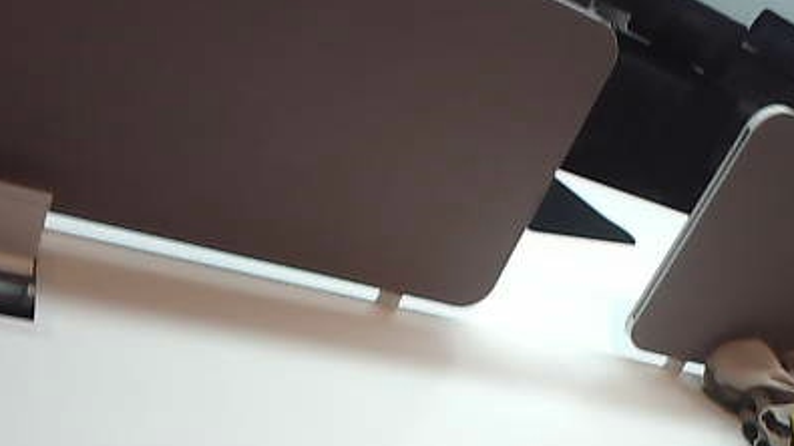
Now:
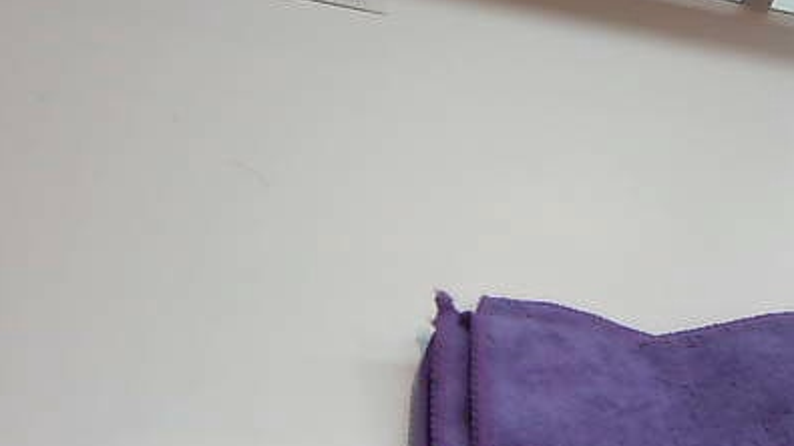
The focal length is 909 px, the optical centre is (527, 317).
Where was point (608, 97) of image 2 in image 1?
[235, 408]
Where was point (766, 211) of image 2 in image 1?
out of view
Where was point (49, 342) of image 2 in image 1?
out of view
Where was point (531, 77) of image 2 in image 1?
[172, 393]
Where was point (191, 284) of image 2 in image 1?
out of view
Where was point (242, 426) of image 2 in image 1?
out of view
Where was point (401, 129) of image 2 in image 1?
out of view
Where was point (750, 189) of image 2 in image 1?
out of view
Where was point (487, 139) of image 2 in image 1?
out of view
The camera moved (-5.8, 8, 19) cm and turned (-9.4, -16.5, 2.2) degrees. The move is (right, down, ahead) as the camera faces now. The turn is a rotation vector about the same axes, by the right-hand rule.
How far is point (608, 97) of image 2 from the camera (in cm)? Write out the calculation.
Same point in image 1: (235, 408)
Lens distortion: small
Corrected for the turn = (235, 408) rotated by (9.4, 16.5, -2.2) degrees = (508, 262)
Disparity in y = 262 - 97 = 165 px
Pixels from centre = 262 - 317 = -55 px
Depth = (focal length * move down - pixels from centre * move ahead) / disparity = (909 * 8 - (-55) * 19) / 165 = (7272 - (-1045)) / 165 = 8317 / 165 = 50.4 cm
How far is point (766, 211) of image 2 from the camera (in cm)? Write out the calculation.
Same point in image 1: out of view, so can't triangulate
Estimated depth ~ 45.1 cm
